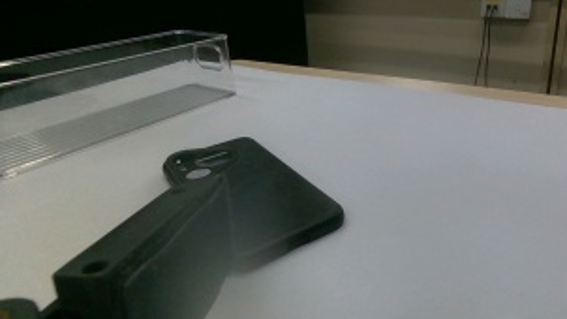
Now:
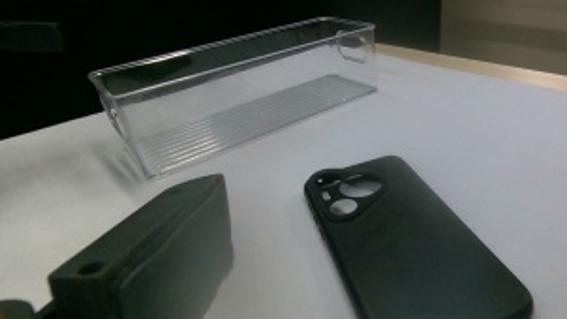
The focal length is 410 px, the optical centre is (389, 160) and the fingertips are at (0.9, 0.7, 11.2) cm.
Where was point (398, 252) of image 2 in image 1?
[243, 194]
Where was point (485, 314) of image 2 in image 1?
[306, 221]
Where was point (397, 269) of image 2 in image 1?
[241, 205]
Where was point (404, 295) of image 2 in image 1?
[246, 220]
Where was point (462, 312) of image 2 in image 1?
[290, 223]
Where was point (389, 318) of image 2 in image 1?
[233, 235]
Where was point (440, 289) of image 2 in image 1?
[274, 213]
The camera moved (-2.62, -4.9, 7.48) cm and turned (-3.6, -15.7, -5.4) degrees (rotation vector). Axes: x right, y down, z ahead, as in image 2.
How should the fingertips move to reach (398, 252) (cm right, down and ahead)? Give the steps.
Match in image 1: (243, 194)
Lens distortion: small
Corrected for the turn = (243, 194) rotated by (3.6, 15.7, 5.4) degrees = (360, 159)
Disparity in y = 159 - 252 = -93 px
Pixels from centre = 159 - 160 = -1 px
Depth = (focal length * move down - pixels from centre * move ahead) / disparity = (410 * (-4.9) - (-1) * 7.48) / (-93) = (-2009 - (-7.48)) / (-93) = -2001.52 / (-93) = 21.5 cm
Right of the camera = (x - centre x) * depth / focal length = (398 - 389) * 21.5 / 410 = 0.5 cm
Down from the camera = (y - centre y) * depth / focal length = (252 - 160) * 21.5 / 410 = 4.8 cm
From the fingertips = (right, down, depth) - fingertips = (0.5, 4.8, 21.5) - (0.9, 0.7, 11.2) = (-0.4, 4.1, 10.3) cm
Between the fingers? no
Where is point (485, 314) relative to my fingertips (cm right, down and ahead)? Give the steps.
Match in image 1: (306, 221)
Lens distortion: small
Corrected for the turn = (306, 221) rotated by (3.6, 15.7, 5.4) degrees = (416, 191)
Disparity in y = 191 - 314 = -123 px
Pixels from centre = 191 - 160 = 31 px
Depth = (focal length * move down - pixels from centre * move ahead) / disparity = (410 * (-4.9) - 31 * 7.48) / (-123) = (-2009 - 231.88) / (-123) = -2240.88 / (-123) = 18.2 cm
Right of the camera = (x - centre x) * depth / focal length = (485 - 389) * 18.2 / 410 = 4.3 cm
Down from the camera = (y - centre y) * depth / focal length = (314 - 160) * 18.2 / 410 = 6.8 cm
From the fingertips = (right, down, depth) - fingertips = (4.3, 6.8, 18.2) - (0.9, 0.7, 11.2) = (3.4, 6.1, 7.0) cm
Between the fingers? no
